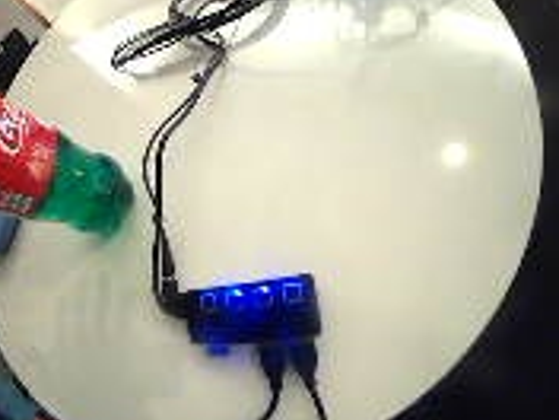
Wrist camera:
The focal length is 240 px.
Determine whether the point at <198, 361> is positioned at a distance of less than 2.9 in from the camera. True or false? false
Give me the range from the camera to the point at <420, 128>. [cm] 16.2 cm
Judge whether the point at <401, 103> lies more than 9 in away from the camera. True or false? false
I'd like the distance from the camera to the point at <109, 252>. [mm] 192 mm
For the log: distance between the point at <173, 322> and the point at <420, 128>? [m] 0.241 m
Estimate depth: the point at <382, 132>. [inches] 6.6 in
